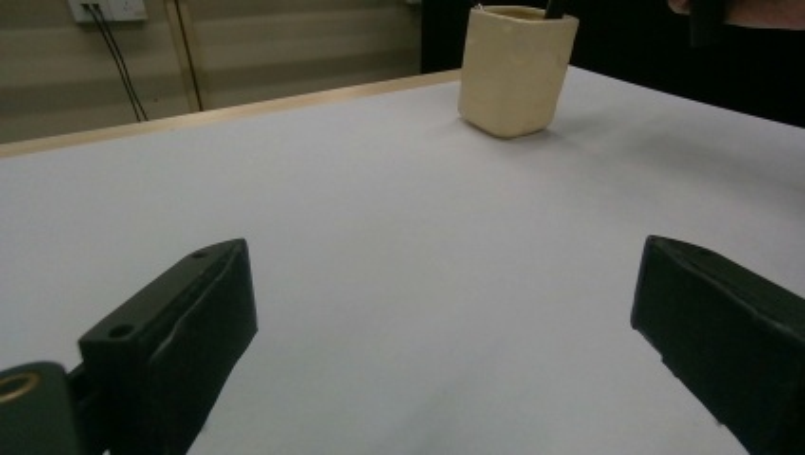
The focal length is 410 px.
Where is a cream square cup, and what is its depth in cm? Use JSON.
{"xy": [519, 44], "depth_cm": 35.5}
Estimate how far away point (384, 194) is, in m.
0.314
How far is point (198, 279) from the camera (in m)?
0.072
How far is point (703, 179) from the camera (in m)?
0.367
